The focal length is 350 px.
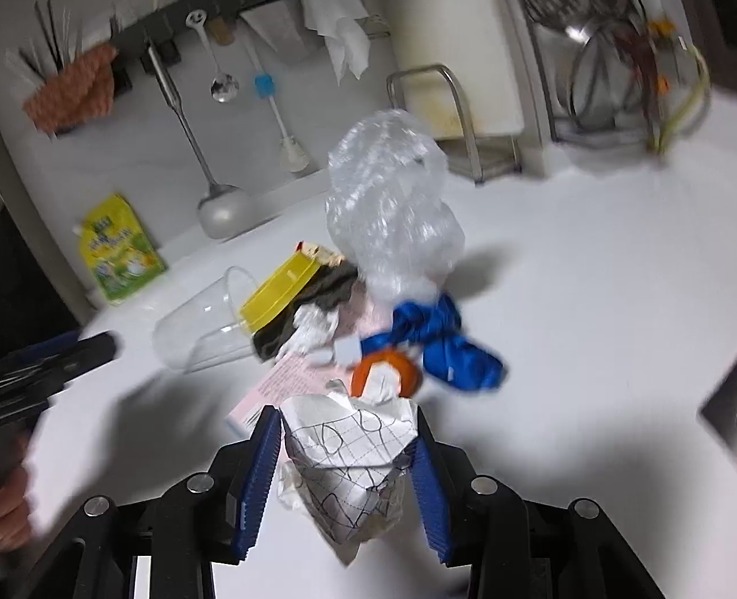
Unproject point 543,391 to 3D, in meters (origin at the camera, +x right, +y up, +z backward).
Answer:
(0.099, -0.049, -0.177)

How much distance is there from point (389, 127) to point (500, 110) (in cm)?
23.3

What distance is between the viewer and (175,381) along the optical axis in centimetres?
28.2

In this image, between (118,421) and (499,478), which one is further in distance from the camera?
(118,421)

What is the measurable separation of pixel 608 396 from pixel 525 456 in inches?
2.46

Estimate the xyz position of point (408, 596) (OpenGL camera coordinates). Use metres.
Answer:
(0.020, -0.124, -0.110)

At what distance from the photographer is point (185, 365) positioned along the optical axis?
10.83 inches

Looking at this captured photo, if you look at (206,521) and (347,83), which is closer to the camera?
(206,521)

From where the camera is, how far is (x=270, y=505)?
164 millimetres

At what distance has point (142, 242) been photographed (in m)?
0.521

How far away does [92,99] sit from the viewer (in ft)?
1.107

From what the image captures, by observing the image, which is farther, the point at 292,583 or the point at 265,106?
the point at 265,106

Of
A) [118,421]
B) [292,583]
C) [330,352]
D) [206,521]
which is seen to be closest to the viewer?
[206,521]

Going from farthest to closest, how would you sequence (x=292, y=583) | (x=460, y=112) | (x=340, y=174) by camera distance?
1. (x=460, y=112)
2. (x=340, y=174)
3. (x=292, y=583)

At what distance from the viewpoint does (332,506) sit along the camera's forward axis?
105mm

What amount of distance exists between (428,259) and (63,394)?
491mm

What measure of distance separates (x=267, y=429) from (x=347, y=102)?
0.584 meters

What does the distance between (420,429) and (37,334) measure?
73.4 cm

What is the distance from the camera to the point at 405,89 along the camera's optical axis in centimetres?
51.1

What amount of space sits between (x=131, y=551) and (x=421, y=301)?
0.197 meters

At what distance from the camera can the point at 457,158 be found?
0.472 metres

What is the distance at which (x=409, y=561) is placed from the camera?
0.406 ft

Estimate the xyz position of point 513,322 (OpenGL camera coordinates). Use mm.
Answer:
(100, -14, -228)
